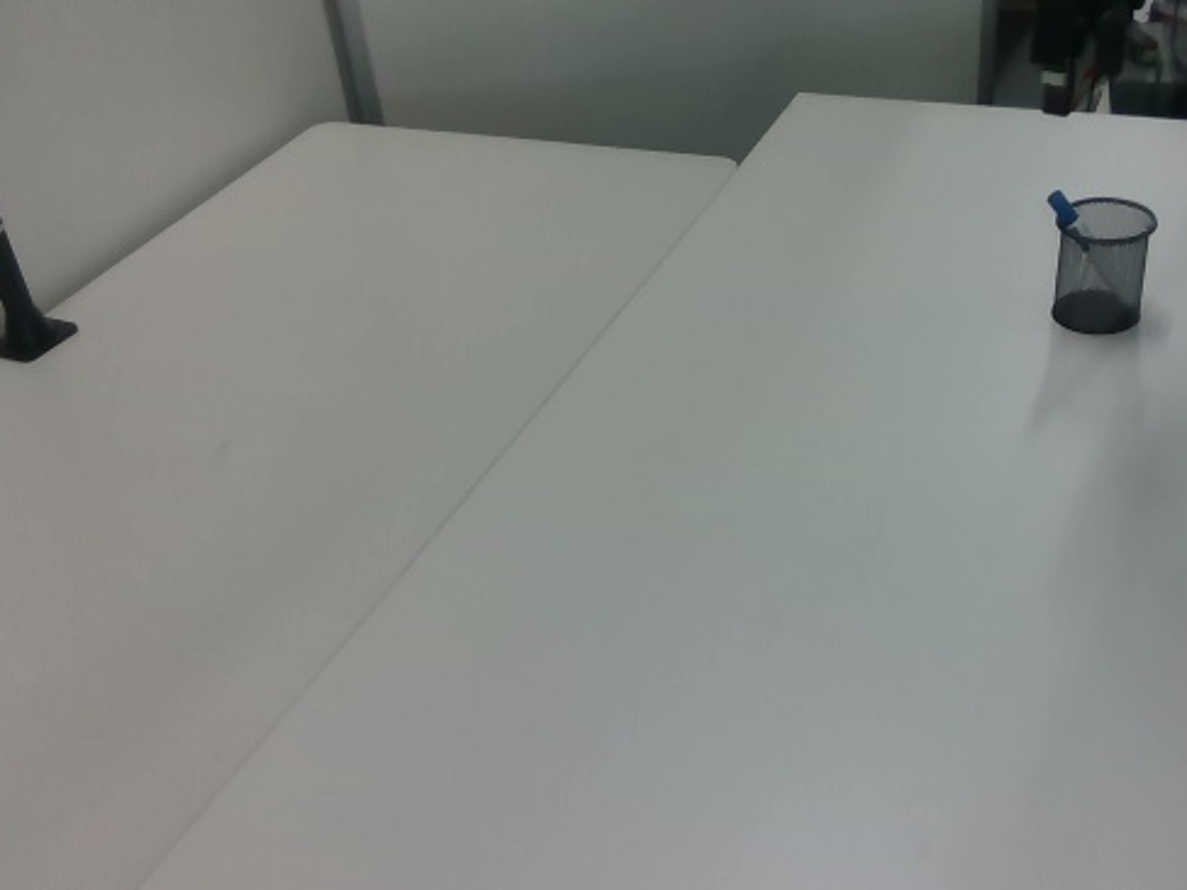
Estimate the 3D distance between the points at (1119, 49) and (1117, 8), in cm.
3.9
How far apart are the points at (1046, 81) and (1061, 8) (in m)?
0.063
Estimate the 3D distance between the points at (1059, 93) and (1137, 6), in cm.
12.3
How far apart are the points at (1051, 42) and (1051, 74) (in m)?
0.023
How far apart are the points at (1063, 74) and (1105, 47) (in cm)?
10.0
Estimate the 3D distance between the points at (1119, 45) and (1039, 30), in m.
0.125
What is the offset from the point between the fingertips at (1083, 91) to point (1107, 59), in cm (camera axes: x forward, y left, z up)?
2.1, -2.4, 3.1
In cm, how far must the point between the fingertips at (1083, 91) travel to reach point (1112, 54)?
4.6
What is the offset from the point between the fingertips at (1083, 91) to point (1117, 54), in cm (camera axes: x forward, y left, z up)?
1.4, -3.0, 3.2
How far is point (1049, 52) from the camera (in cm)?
107.8
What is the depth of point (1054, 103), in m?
1.112
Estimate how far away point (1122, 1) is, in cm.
112.2
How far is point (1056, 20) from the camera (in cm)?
106.1
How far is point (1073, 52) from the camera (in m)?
1.086
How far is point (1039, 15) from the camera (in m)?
1.067
